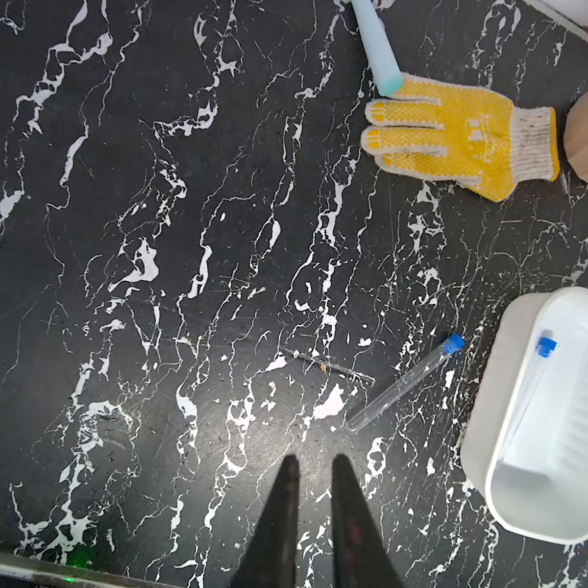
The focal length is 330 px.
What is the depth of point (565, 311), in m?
0.389
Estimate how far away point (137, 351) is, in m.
0.323
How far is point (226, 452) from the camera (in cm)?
34.4
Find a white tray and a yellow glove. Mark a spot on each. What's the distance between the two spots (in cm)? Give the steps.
White tray: at (548, 482), depth ≈ 40.5 cm
Yellow glove: at (450, 131), depth ≈ 35.3 cm
Gap across the image ≈ 40.8 cm
Depth gap = 40.5 − 35.3 = 5.2 cm
Distance = √(gap across the image² + depth gap²) = √(40.8² + 5.2²) = 41.1 cm
